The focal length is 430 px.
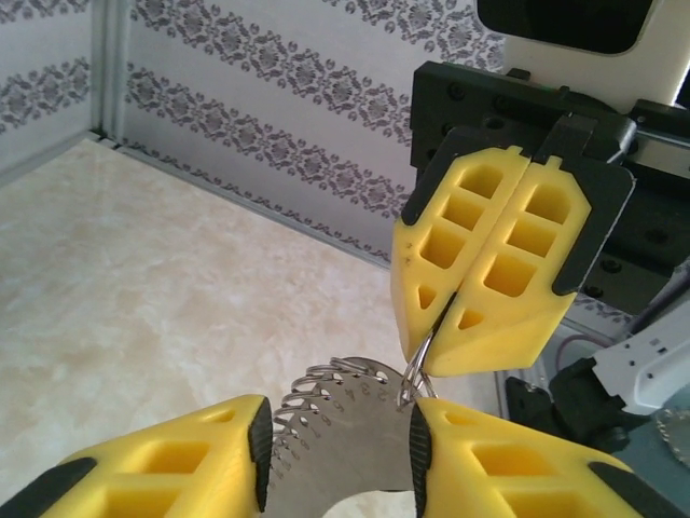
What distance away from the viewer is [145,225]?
570 millimetres

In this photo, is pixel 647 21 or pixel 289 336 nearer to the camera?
pixel 647 21

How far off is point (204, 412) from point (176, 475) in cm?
2.1

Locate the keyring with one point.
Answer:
[343,432]

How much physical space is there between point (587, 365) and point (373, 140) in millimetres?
429

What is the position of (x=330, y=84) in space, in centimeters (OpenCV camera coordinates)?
(-1.1, -26.6, 63.3)

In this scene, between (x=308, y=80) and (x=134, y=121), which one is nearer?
(x=308, y=80)

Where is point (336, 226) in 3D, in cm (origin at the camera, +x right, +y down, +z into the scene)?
(-0.2, -6.6, 77.6)

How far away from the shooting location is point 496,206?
117mm

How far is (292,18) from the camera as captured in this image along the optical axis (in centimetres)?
58.9

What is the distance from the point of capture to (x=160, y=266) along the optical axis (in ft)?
1.74

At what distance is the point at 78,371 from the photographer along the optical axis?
0.40 m

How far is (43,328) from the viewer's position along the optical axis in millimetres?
415

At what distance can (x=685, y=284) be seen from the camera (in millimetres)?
707

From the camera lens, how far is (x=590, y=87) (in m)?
0.13

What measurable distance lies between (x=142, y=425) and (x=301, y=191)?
0.47 m

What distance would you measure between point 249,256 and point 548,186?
51.9 cm

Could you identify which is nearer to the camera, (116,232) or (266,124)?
(116,232)
